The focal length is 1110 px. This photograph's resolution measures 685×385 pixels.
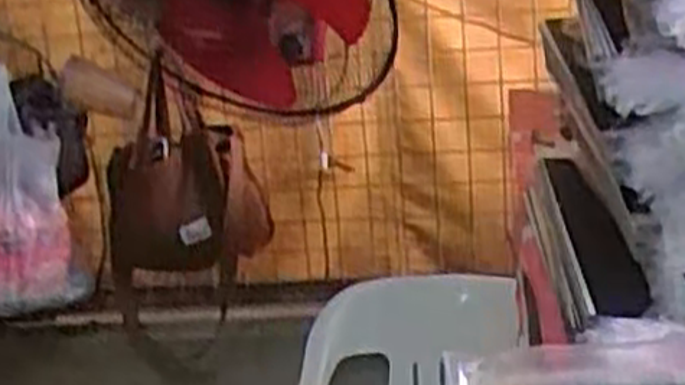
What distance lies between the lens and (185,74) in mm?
1699

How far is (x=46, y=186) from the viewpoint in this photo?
1.782m

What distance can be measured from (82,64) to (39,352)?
56.9 centimetres

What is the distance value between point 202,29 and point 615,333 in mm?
849

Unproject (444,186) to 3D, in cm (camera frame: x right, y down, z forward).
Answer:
(18.6, -1.0, 201.0)

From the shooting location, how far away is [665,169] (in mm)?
871

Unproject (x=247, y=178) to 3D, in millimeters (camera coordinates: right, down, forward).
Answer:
(-160, -25, 1884)

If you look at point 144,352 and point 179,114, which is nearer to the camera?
point 179,114

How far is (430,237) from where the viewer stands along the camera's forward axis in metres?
2.107

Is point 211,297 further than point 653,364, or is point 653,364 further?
point 211,297

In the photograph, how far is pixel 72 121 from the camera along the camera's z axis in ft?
6.285

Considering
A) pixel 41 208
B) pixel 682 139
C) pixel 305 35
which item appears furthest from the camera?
pixel 41 208

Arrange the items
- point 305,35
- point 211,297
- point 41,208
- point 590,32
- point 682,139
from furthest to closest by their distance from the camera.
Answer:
point 211,297, point 41,208, point 305,35, point 590,32, point 682,139

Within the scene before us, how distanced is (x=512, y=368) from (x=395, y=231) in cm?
127.6

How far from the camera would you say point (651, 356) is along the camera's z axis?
2.875ft

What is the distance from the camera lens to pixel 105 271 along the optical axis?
2023mm

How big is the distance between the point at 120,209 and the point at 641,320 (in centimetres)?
123.4

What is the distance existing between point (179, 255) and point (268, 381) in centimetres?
27.0

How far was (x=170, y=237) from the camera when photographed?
75.95 inches

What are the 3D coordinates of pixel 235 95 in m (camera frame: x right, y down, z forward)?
(-0.158, -0.144, 1.660)

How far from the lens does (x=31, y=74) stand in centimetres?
194.2

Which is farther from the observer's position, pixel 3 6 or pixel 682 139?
pixel 3 6

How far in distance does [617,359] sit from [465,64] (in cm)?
108.1
